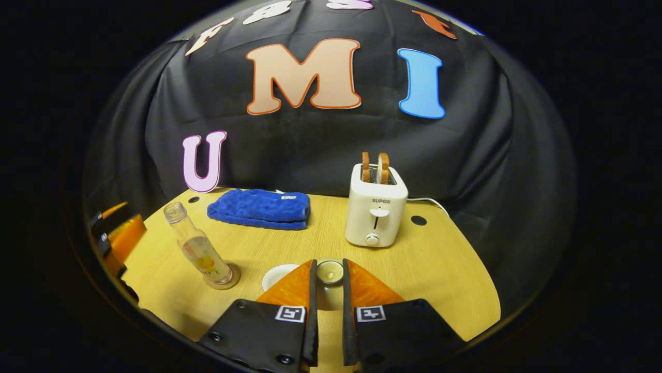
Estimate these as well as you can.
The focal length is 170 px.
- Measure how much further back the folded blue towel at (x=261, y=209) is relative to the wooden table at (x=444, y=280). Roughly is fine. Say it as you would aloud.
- two hundred twenty-eight millimetres
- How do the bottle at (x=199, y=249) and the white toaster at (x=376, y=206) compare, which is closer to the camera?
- the bottle
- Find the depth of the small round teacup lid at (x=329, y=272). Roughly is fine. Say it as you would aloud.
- one hundred twenty-five millimetres
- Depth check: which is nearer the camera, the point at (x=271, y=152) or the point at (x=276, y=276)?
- the point at (x=276, y=276)
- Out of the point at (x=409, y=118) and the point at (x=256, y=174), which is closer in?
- the point at (x=409, y=118)
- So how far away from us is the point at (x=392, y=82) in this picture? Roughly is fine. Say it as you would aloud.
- three hundred ninety-eight millimetres
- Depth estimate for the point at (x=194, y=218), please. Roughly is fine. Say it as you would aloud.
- four hundred forty millimetres
